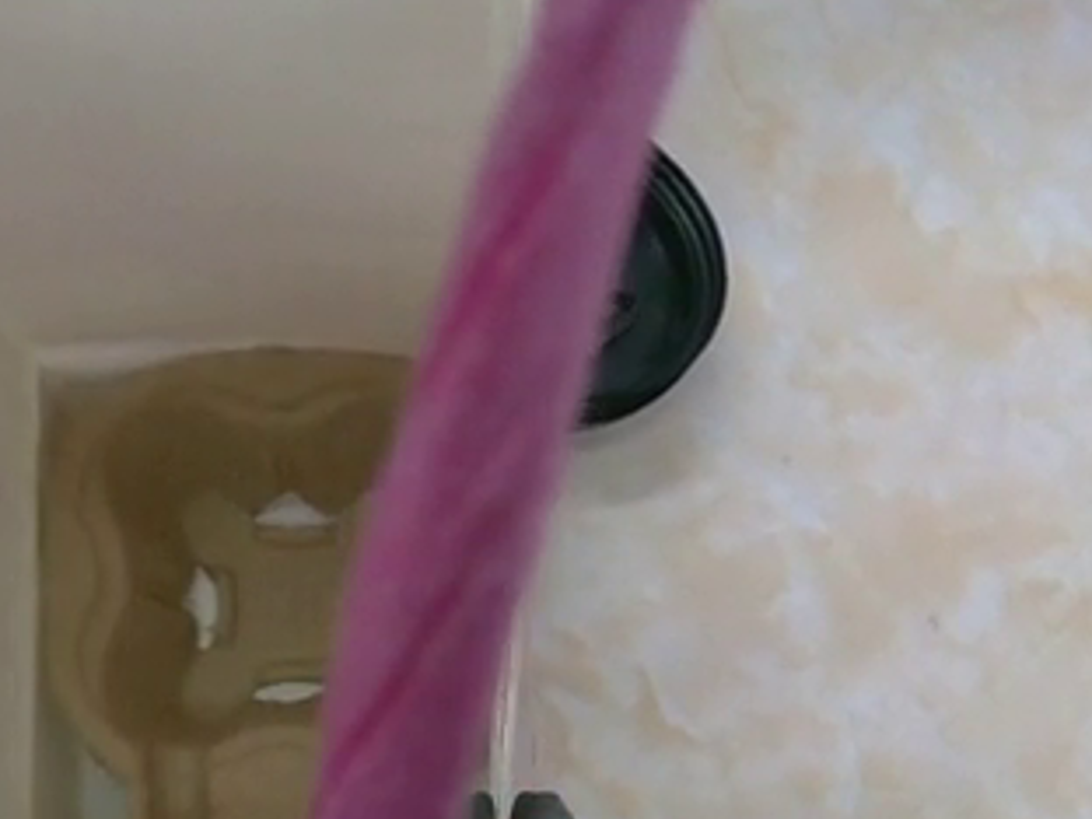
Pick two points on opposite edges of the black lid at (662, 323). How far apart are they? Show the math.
Physical size ≈ 6.5 cm
Edges: (638, 410), (699, 191)
Apparent size = √((699 - 638)² + (410 - 191)²) = 227 px
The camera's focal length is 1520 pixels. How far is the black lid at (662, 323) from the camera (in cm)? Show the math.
Distance from the camera = focal length · physical size / apparent size = 1520 · 6.5 / 227 = 43.5 cm
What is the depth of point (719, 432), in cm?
44.4
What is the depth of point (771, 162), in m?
0.469
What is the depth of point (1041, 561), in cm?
46.3
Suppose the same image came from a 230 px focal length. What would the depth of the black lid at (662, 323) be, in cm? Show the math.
Distance from the camera = focal length · physical size / apparent size = 230 · 6.5 / 227 = 6.6 cm
